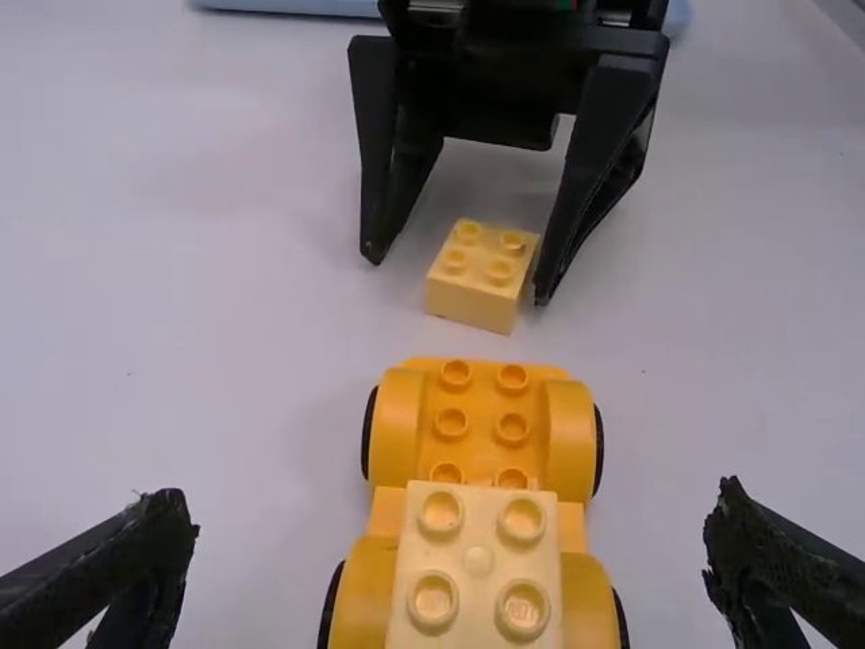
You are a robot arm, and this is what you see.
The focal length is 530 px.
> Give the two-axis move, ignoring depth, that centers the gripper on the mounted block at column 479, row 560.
right by 0.01 m, then down by 0.01 m
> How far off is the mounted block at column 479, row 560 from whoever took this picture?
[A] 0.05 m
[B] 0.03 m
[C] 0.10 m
[C] 0.10 m
